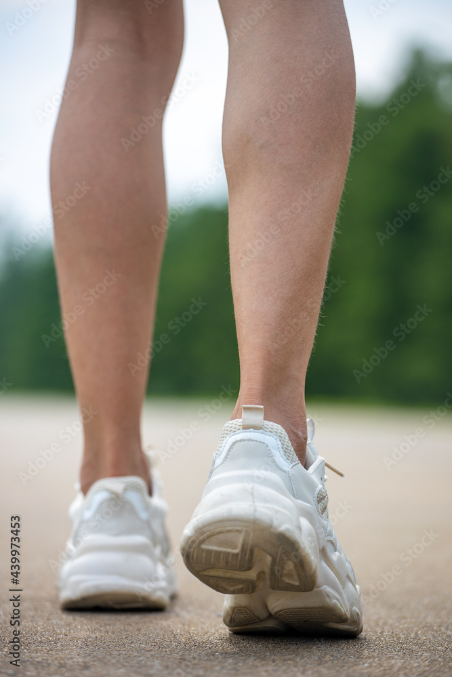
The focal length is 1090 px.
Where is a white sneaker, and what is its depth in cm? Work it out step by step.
Location: (270, 535)
Edge pixels: (231, 422), (304, 631)
Apparent size = √((304 - 231)² + (631 - 422)²) = 221 px
True size ≈ 19.0 cm
Distance = focal length · true size / apparent size = 1090 · 19.0 / 221 = 93.7 cm
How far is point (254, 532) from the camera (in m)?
0.88
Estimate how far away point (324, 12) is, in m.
1.02
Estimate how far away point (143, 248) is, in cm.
129.2
